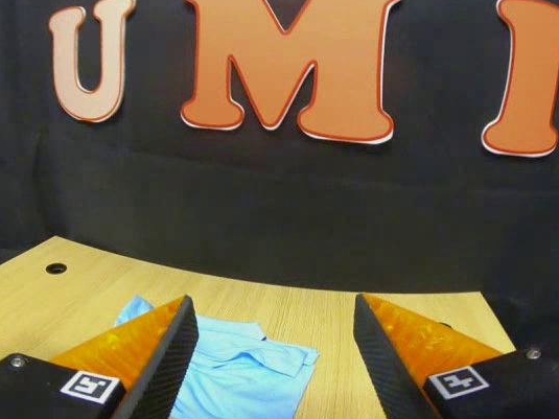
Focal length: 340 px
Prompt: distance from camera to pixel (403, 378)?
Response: 3.4 in

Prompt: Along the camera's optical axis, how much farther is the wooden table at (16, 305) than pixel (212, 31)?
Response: 2.4 in

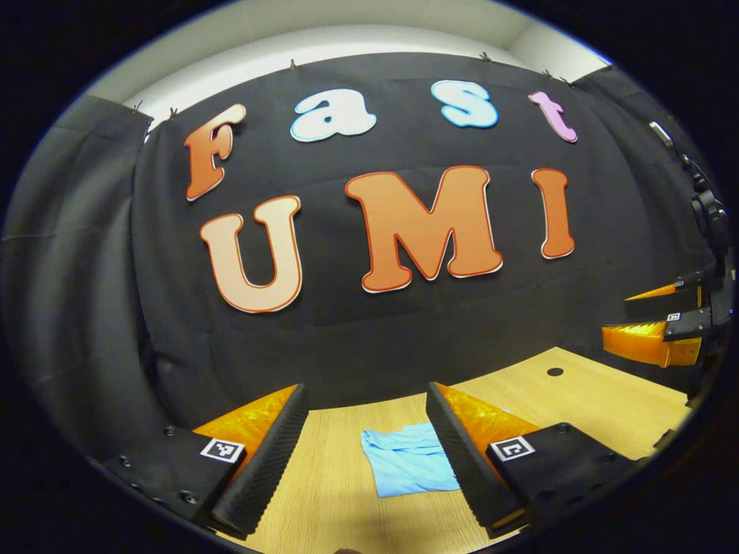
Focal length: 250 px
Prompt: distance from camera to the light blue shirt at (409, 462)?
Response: 15.3 in

